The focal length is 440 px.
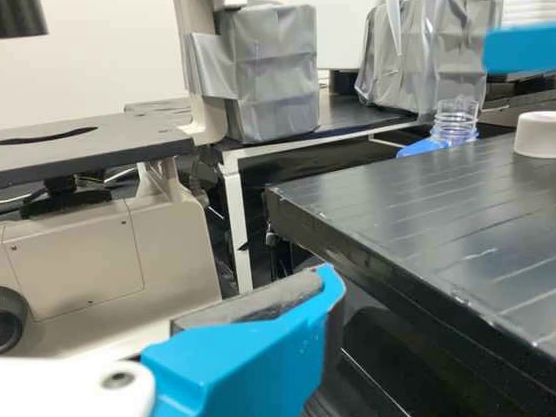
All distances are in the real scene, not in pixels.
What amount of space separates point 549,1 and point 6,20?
49.4 centimetres

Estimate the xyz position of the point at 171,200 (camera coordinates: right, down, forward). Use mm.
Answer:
(-91, -7, 372)

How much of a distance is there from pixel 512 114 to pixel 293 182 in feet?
1.318

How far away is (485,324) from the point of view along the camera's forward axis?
14.2cm

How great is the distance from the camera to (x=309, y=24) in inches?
15.33

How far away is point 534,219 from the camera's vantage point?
0.685 feet

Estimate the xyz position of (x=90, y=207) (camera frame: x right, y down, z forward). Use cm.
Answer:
(-15.8, -0.1, 37.0)

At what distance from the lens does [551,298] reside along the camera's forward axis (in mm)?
149

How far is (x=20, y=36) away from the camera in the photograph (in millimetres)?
321

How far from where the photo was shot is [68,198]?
0.371 meters

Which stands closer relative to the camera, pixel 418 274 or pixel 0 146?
pixel 418 274

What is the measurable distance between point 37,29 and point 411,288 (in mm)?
318

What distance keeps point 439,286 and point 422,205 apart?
0.271 ft

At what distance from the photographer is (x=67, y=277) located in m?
0.351

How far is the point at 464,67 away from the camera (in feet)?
1.469

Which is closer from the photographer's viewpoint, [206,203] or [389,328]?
[389,328]

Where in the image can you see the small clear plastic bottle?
[455, 118]

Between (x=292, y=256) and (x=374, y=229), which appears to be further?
(x=292, y=256)
